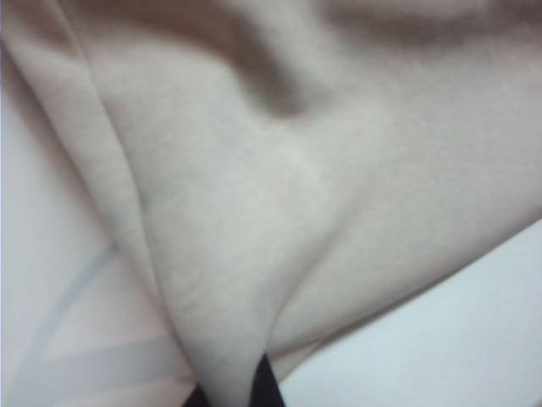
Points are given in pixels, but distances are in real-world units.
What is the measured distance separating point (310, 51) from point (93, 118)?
2.87 inches

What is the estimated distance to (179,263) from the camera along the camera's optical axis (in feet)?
0.358

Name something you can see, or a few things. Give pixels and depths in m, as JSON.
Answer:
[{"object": "fabric", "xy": [279, 195], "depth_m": 0.123}]

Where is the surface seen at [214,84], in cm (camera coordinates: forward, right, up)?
(12.3, -2.0, 3.8)

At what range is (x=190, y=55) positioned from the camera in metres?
0.121

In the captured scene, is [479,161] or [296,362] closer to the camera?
[296,362]

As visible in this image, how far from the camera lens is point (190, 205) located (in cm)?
11.3

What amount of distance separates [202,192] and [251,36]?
2.16 inches

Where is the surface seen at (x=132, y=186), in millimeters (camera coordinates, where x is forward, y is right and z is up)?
(112, -42, 5)

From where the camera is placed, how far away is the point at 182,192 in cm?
11.3

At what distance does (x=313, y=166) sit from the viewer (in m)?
0.130

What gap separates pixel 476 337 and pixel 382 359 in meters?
0.044

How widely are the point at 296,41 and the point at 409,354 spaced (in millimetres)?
121

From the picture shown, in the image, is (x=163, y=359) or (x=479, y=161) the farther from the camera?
(x=479, y=161)

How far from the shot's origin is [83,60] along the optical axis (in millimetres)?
112

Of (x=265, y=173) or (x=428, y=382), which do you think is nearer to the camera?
(x=265, y=173)

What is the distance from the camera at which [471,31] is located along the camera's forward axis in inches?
6.09

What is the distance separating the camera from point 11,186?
0.112 metres
